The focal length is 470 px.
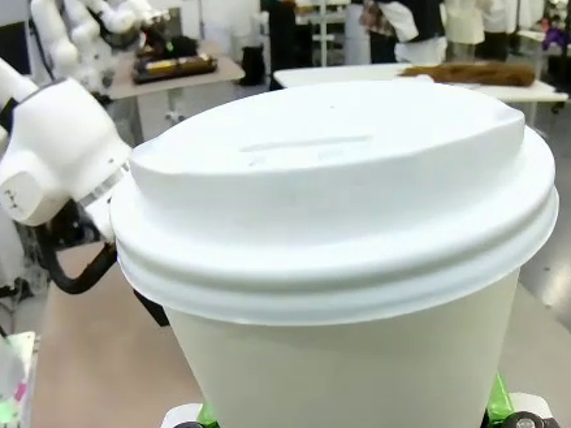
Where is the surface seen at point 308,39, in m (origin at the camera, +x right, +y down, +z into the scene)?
(0.216, -1.799, 4.661)

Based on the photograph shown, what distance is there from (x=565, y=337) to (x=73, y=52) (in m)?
2.48

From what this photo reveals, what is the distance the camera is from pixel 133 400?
58.4 centimetres

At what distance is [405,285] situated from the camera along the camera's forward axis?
5.9cm

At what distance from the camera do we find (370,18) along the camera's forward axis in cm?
317.7

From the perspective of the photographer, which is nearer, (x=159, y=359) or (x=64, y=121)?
(x=64, y=121)

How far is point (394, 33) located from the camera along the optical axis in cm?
301.0

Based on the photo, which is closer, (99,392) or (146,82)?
(99,392)

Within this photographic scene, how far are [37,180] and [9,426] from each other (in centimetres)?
51.3

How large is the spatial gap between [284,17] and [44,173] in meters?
4.14

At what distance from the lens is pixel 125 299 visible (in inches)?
30.27

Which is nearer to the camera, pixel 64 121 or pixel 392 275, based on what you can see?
pixel 392 275

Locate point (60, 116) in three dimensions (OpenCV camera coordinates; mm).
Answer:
(-244, -107, 466)

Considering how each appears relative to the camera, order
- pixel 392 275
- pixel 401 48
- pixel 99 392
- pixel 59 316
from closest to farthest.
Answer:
pixel 392 275
pixel 99 392
pixel 59 316
pixel 401 48

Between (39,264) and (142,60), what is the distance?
3.844 feet

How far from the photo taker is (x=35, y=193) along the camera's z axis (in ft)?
1.55

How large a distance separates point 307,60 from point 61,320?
13.868ft

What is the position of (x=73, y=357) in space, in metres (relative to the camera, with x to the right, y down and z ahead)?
(-0.330, 0.214, 0.657)

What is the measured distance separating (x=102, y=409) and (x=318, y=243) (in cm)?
62.5

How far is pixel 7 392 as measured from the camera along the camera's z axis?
731 millimetres

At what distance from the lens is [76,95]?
483 millimetres

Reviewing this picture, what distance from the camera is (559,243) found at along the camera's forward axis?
7.558ft

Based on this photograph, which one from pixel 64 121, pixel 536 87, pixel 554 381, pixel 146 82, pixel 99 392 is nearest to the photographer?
pixel 64 121
